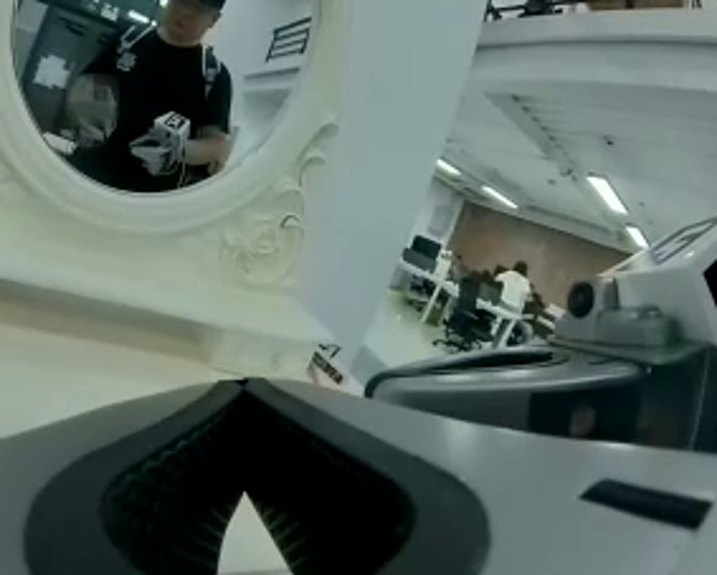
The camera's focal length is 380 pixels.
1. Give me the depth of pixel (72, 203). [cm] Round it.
40
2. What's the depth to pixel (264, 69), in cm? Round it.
54
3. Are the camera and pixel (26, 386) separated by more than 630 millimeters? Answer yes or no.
No
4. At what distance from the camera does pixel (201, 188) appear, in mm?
530
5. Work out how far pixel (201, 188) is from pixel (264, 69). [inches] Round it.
9
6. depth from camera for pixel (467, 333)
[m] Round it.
5.54
